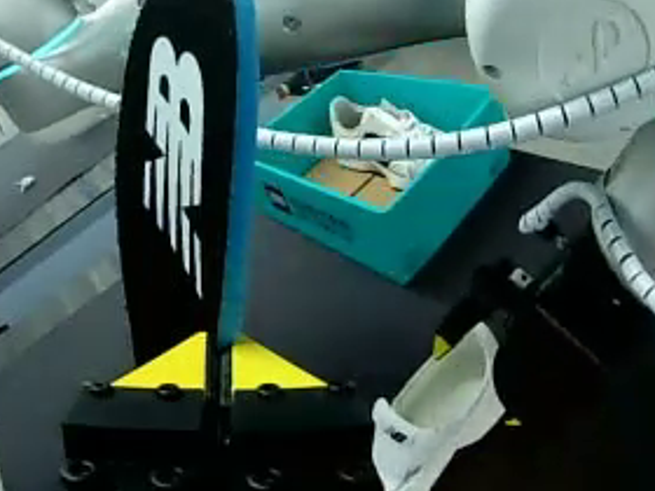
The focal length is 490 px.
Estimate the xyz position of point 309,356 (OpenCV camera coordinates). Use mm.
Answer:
(-20, 150, 655)

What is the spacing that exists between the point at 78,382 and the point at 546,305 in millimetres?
738

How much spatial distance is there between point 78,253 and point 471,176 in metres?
0.979

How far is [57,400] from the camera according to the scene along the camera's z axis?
0.714m

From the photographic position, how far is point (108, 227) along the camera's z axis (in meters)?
1.207

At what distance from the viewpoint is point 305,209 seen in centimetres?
75.8

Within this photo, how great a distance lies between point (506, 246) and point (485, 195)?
0.381 ft

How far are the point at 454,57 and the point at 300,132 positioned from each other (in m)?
2.186

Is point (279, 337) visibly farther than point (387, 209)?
Yes

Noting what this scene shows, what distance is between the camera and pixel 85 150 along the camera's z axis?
1560 mm

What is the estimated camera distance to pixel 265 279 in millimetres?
794

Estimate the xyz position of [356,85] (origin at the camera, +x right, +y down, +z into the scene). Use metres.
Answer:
(0.063, -0.307, 0.920)

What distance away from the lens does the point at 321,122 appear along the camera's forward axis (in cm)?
93.7

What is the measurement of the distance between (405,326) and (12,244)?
1.154 m

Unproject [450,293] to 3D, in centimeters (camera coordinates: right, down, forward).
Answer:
(16.7, 6.8, 65.3)

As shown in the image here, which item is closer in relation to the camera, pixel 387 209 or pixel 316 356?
pixel 387 209

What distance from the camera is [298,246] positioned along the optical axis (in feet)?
2.710

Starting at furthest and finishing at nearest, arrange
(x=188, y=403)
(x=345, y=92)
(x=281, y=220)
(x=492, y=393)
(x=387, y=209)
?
(x=345, y=92) → (x=281, y=220) → (x=387, y=209) → (x=492, y=393) → (x=188, y=403)

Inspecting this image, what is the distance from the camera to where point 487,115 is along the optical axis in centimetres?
69.1

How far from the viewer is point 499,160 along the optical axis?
760 mm

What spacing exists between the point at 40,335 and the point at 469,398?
807mm

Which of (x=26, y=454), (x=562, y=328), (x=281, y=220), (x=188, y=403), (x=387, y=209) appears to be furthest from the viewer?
(x=281, y=220)

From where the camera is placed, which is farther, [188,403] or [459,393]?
[459,393]
